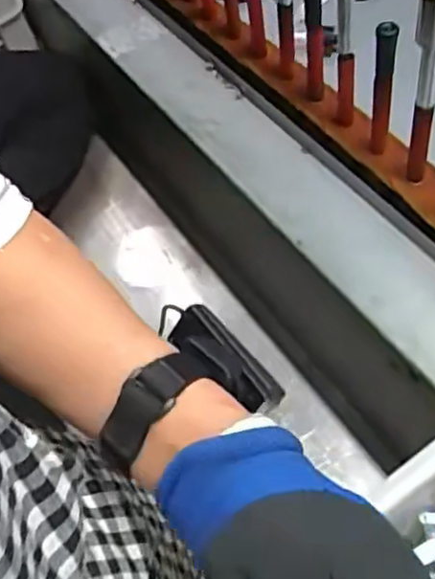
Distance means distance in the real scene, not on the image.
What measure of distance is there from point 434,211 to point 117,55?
460mm

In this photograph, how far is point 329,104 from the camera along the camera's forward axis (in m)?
0.689

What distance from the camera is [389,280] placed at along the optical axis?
0.594 metres

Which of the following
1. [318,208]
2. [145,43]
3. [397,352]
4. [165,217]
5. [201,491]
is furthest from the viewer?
[165,217]

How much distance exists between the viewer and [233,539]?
27.6 cm

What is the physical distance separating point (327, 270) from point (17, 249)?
33.8 cm

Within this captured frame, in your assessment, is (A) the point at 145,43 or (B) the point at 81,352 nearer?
(B) the point at 81,352

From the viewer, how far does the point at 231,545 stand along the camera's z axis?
0.276 meters

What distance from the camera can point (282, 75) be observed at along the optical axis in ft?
2.414

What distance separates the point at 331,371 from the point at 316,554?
510 millimetres

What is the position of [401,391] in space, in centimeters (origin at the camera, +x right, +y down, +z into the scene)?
(20.2, 11.1, 72.3)

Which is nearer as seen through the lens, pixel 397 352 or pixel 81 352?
pixel 81 352

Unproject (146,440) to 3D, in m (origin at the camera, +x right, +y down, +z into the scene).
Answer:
(-0.034, 0.072, 0.315)

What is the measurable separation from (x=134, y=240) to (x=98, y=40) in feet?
0.897

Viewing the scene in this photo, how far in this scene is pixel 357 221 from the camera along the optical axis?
629 mm

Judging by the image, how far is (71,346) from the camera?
0.352 meters

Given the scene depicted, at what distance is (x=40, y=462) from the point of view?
0.722 feet

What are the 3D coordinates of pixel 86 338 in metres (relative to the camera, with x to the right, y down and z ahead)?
(-0.070, 0.025, 0.350)

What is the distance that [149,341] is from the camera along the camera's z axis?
0.351m

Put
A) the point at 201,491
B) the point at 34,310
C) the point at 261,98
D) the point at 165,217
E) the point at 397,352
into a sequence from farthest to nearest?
the point at 165,217
the point at 261,98
the point at 397,352
the point at 34,310
the point at 201,491

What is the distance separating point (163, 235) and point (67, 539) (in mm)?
660

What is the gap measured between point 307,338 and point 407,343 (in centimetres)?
21.0

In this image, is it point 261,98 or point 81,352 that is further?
point 261,98
